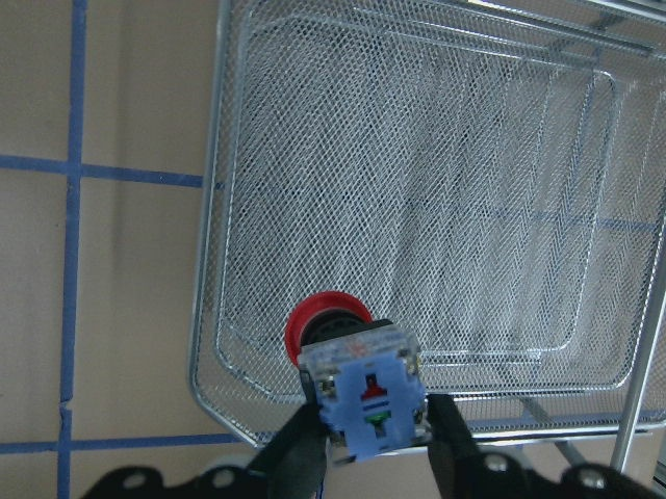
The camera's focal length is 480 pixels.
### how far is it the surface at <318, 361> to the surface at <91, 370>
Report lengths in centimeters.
34.4 cm

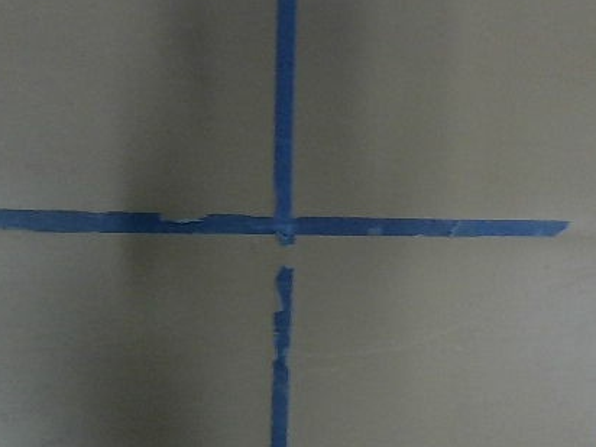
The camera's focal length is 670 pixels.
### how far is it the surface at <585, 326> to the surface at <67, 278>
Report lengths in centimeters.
31.9 cm

